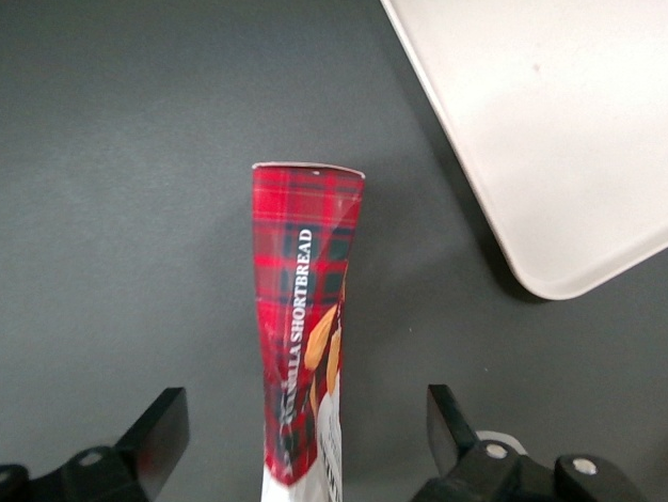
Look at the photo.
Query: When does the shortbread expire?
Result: Can't tell from the photo
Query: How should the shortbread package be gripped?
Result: Grip it gently by its sides so the contents aren't crushed.
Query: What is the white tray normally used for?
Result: Holding or carrying items
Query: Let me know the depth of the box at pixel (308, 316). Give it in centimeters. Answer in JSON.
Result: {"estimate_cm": 14.8}
